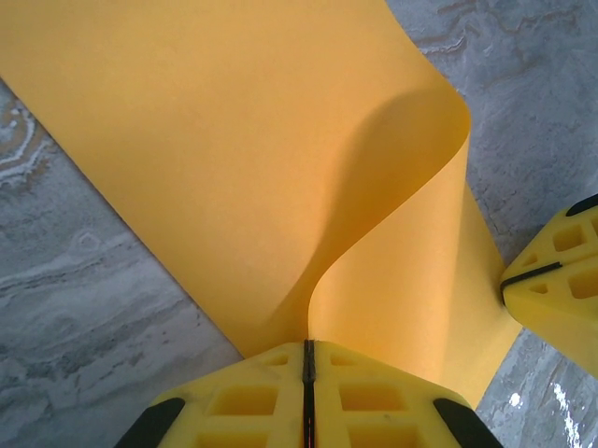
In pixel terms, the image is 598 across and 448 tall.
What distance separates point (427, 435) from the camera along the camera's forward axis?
0.05 m

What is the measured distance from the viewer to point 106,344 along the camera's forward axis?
73 millimetres

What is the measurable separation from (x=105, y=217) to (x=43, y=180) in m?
0.01

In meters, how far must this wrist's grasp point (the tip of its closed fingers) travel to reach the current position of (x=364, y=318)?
0.02

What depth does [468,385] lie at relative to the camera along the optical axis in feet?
0.44

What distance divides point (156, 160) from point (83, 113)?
15 millimetres

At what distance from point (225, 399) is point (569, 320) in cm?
10.8

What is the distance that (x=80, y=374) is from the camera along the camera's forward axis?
7.1cm

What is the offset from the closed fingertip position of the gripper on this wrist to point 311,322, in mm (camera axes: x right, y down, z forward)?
(1, -9, 3)

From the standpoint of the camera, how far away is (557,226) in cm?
13.6

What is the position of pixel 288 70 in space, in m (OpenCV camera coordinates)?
(-0.004, -0.039, 0.091)

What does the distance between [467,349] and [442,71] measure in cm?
9.8

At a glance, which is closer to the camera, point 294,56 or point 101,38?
point 101,38

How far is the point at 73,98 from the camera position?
6.9cm

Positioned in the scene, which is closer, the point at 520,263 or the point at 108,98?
the point at 108,98

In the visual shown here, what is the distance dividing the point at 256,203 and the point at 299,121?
0.95 inches

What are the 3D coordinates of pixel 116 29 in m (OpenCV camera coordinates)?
(-0.037, -0.039, 0.072)

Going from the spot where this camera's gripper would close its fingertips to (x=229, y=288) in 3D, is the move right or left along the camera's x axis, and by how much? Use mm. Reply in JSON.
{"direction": "left", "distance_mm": 19}

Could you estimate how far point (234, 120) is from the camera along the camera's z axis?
3.34 inches

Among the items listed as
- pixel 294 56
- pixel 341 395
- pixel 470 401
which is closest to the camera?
pixel 341 395

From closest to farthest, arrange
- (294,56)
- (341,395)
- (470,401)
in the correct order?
(341,395) → (294,56) → (470,401)

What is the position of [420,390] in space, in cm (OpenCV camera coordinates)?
(2.1, 2.9, 6.5)

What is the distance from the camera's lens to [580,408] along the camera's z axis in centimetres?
18.4

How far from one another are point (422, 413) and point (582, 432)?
19.4cm

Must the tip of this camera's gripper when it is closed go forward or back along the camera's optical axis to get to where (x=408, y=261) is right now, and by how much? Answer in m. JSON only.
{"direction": "forward", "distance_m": 0.019}

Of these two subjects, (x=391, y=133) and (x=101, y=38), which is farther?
(x=391, y=133)

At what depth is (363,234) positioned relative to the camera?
105 millimetres
